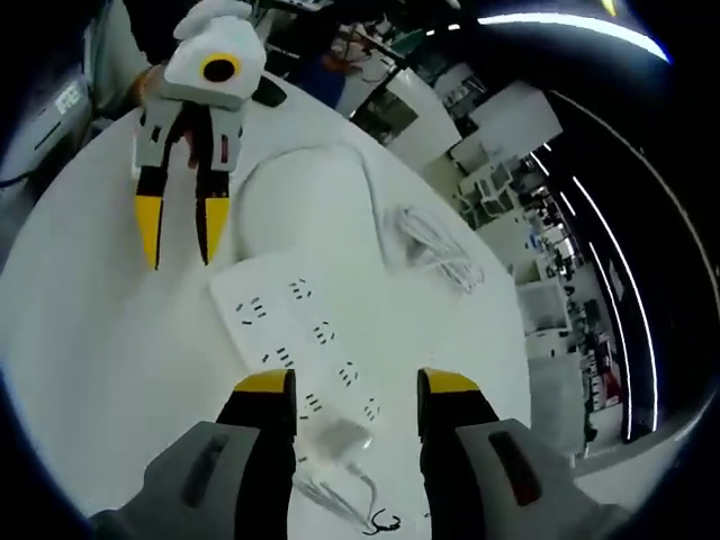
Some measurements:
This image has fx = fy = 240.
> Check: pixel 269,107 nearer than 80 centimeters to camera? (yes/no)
yes
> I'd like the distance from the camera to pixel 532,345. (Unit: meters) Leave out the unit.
1.389
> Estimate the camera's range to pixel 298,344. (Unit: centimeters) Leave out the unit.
19.6
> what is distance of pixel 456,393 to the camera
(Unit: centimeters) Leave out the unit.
8.0
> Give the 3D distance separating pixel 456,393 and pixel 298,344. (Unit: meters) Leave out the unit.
0.148
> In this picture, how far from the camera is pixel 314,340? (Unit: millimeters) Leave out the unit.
206
